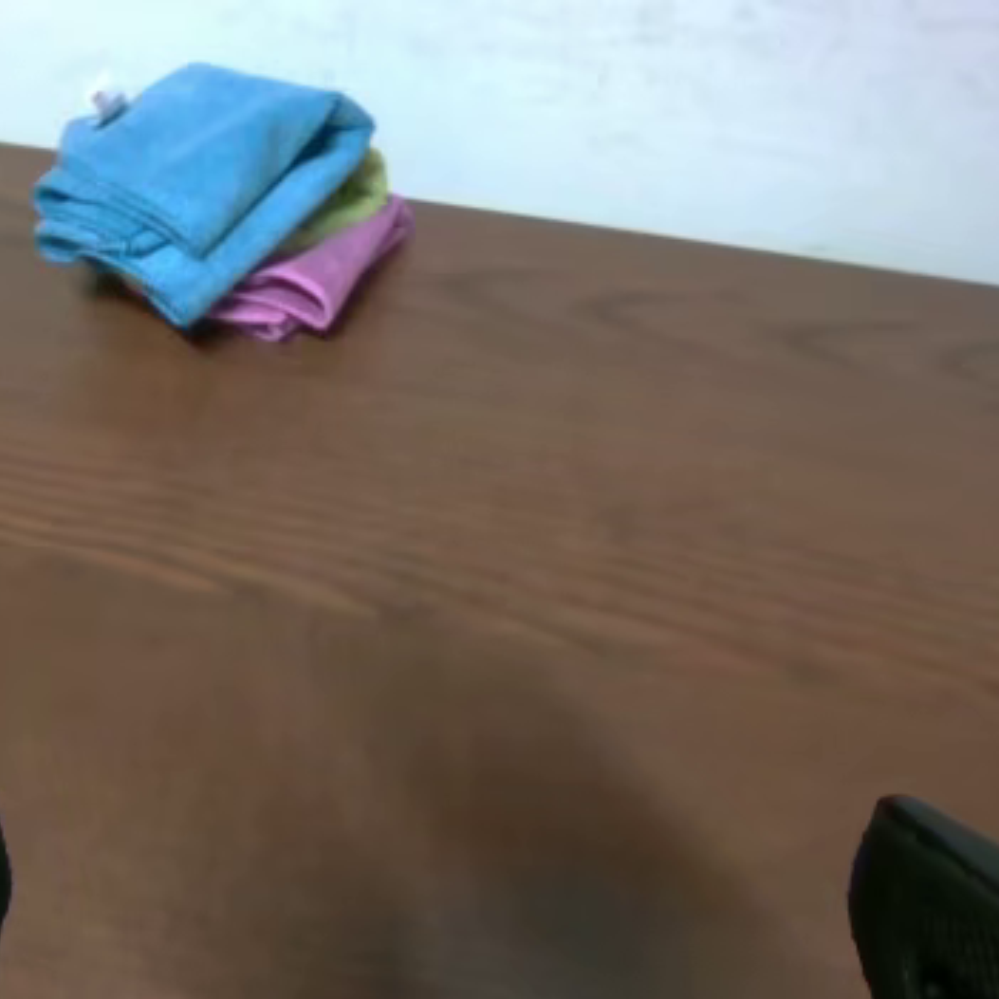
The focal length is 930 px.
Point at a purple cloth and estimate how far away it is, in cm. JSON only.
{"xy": [286, 300], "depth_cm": 47.0}
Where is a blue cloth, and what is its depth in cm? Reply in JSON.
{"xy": [183, 183], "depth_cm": 43.2}
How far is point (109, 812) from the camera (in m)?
0.295
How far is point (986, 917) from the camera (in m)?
0.074
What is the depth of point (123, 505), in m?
0.391
